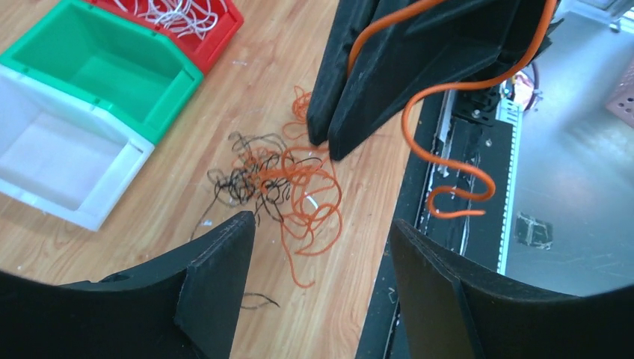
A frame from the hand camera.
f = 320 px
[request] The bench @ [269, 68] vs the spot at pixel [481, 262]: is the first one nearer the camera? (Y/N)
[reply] N
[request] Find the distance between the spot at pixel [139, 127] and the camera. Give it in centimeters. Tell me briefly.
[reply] The z-distance from the camera to the spot at pixel [139, 127] is 38.6 cm.
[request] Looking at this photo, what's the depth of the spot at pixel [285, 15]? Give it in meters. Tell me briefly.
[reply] Measured from the camera, the spot at pixel [285, 15] is 0.545 m away.
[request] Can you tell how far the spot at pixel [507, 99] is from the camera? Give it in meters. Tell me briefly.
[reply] In camera coordinates, the spot at pixel [507, 99] has a depth of 0.542 m.
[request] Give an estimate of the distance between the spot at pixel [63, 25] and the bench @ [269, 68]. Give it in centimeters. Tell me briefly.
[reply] Measured in 3D, the distance from the spot at pixel [63, 25] to the bench @ [269, 68] is 26.5 cm.
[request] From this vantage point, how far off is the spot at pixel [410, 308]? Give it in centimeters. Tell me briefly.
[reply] The estimated depth of the spot at pixel [410, 308] from the camera is 11.1 cm.
